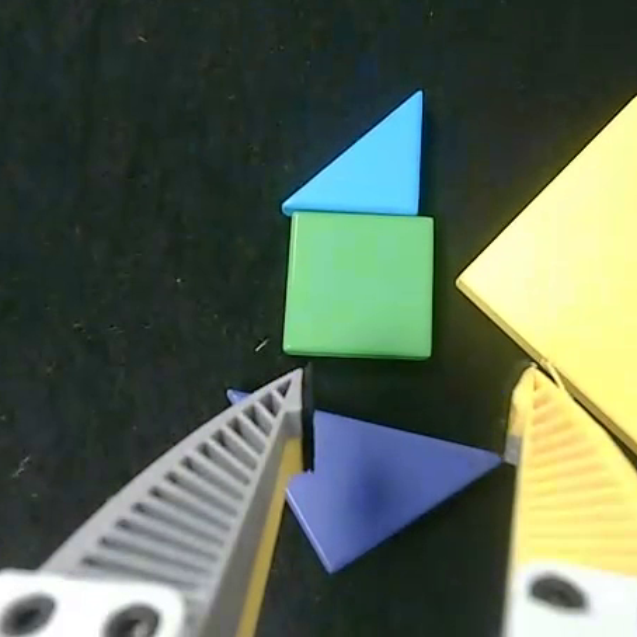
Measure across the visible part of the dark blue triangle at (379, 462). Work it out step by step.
Physical span ≈ 2.7 cm
Edge pixels: (350, 418), (416, 519)
Apparent span = √((416 - 350)² + (519 - 418)²) = 121 px
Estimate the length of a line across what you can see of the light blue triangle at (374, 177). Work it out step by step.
Physical span ≈ 2.3 cm
Edge pixels: (349, 148), (404, 213)
Apparent span = √((404 - 349)² + (213 - 148)²) = 85 px
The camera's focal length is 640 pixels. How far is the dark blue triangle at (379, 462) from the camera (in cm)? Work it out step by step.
Depth = focal length × physical span / apparent span = 640 × 2.7 / 121 = 14.3 cm
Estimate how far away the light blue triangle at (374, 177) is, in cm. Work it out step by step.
Depth = focal length × physical span / apparent span = 640 × 2.3 / 85 = 17.3 cm
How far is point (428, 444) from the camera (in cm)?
14.8
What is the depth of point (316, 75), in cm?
18.2
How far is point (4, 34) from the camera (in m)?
0.186
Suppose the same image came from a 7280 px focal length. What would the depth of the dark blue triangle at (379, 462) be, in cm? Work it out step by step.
Depth = focal length × physical span / apparent span = 7280 × 2.7 / 121 = 162.4 cm
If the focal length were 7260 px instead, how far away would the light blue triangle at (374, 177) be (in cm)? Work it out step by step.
Depth = focal length × physical span / apparent span = 7260 × 2.3 / 85 = 196.4 cm
